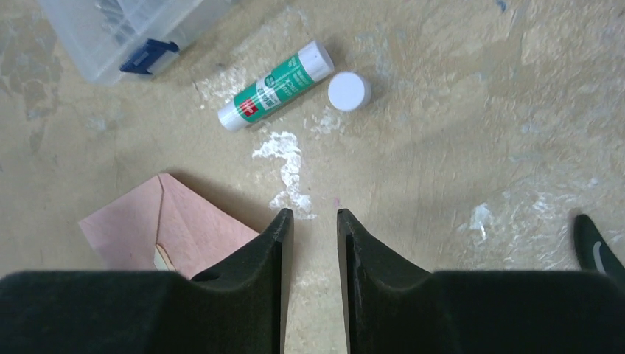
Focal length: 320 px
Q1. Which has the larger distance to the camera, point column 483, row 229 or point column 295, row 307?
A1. point column 295, row 307

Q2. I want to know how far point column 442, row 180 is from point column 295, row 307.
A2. about 0.136 m

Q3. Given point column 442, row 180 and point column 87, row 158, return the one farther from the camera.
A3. point column 87, row 158

